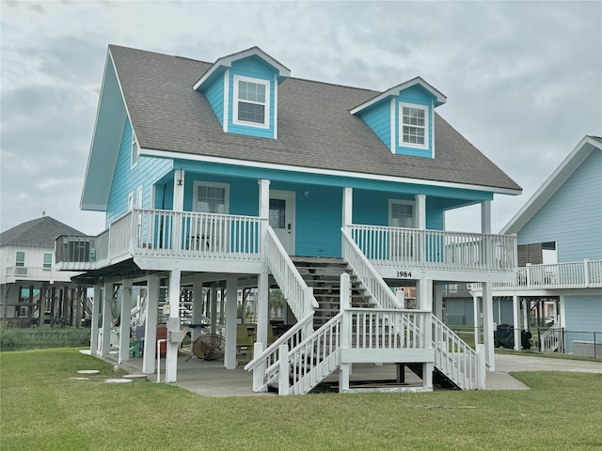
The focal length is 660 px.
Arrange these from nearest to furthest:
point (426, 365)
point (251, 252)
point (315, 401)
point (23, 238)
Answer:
point (315, 401) < point (426, 365) < point (251, 252) < point (23, 238)

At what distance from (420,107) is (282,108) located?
4.25m

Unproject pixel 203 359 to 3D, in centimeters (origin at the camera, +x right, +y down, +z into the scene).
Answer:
(-303, 418, 2062)

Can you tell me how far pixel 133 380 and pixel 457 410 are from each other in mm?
7657

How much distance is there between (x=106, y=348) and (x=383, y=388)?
1384 cm

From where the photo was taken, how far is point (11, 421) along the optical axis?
379 inches

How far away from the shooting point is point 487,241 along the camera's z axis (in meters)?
18.6

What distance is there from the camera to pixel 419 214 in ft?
60.2

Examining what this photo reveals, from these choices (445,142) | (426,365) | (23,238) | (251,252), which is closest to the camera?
(426,365)

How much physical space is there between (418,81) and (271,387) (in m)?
11.0

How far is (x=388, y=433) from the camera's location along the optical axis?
8.62 meters

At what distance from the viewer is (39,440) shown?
8281 millimetres

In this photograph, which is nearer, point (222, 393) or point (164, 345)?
point (222, 393)

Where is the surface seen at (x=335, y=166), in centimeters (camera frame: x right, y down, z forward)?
(90, -154, 1734)

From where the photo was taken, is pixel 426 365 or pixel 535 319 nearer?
pixel 426 365

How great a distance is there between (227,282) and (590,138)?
17313 millimetres

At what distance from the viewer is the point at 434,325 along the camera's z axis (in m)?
13.8

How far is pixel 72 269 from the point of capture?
21.2m

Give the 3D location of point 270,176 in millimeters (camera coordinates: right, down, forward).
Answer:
(-765, -1236, 16578)

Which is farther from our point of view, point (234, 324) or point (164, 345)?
point (164, 345)

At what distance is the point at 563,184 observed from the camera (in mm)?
30078

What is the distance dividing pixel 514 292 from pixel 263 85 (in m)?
18.5

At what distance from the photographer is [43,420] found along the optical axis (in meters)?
9.62
